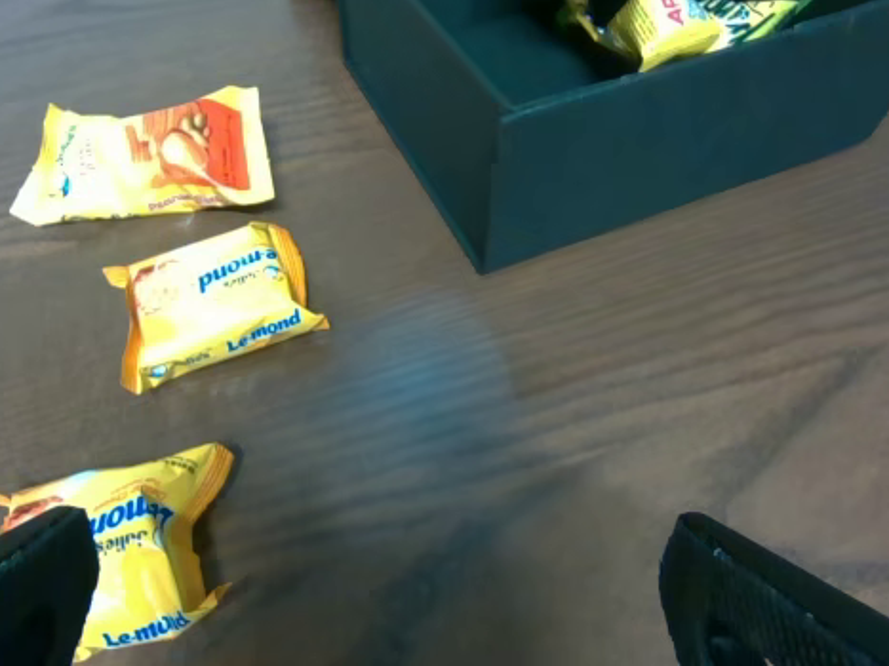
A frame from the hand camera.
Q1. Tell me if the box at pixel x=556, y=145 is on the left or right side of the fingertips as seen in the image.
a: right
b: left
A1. a

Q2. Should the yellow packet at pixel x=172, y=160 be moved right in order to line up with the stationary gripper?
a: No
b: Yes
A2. b

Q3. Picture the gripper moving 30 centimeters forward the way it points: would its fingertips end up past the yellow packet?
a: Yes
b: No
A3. a

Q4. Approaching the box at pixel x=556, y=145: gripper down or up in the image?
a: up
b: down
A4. a

